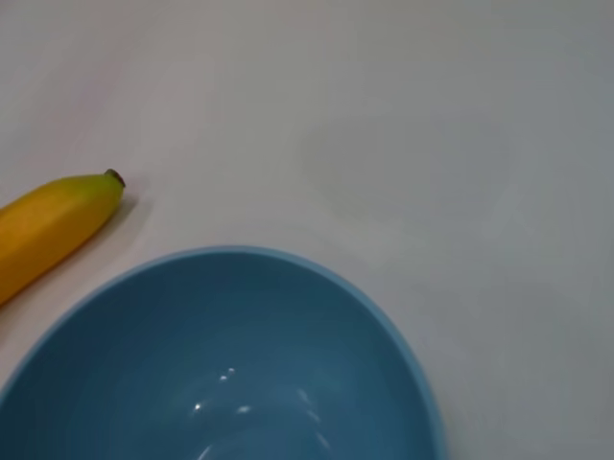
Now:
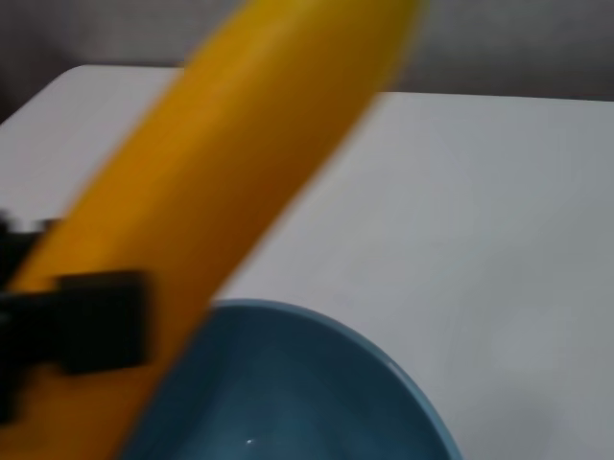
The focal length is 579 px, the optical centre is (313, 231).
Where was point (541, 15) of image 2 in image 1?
out of view
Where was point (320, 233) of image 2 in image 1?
[215, 73]
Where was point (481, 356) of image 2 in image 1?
[383, 185]
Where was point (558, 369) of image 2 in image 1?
[462, 189]
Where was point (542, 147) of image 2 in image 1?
out of view
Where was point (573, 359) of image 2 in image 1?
[478, 178]
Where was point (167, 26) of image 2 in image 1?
out of view
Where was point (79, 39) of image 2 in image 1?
out of view
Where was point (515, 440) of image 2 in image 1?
[415, 263]
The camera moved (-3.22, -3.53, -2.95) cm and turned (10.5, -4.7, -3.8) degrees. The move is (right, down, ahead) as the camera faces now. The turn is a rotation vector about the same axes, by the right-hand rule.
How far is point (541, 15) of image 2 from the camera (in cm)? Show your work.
Same point in image 1: out of view, so can't triangulate
Depth by eye: about 43.8 cm
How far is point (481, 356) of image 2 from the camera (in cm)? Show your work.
Same point in image 1: (383, 185)
Lens distortion: small
Without the rotation = (383, 185) rotated by (-10.5, 4.7, 3.8) degrees = (432, 298)
Parallax in y = 298 - 356 = -58 px
Pixels from centre = 298 - 231 = 67 px
Depth = (focal length * move down - pixels from centre * move ahead) / parallax = (579 * (-3.53) - 67 * (-2.95)) / (-58) = (-2043.87 - (-197.65)) / (-58) = -1846.22 / (-58) = 31.8 cm
